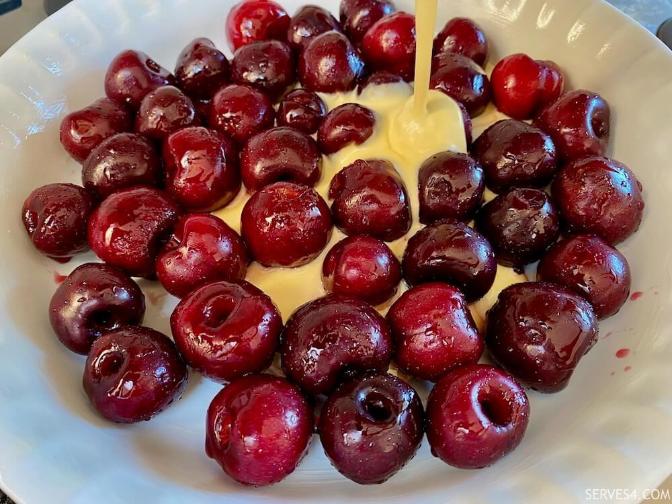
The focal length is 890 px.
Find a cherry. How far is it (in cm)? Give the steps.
Position in the image: (540, 333)
Opposite edges: (497, 301), (579, 360)
Size in the image = √((579 - 497)² + (360 - 301)²) = 101 px
Physical size ≈ 2.3 cm
Depth = focal length · physical size / size in the image = 890 · 2.3 / 101 = 20.3 cm
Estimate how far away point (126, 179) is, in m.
0.233
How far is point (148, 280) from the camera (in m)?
0.232
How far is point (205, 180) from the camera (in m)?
0.233
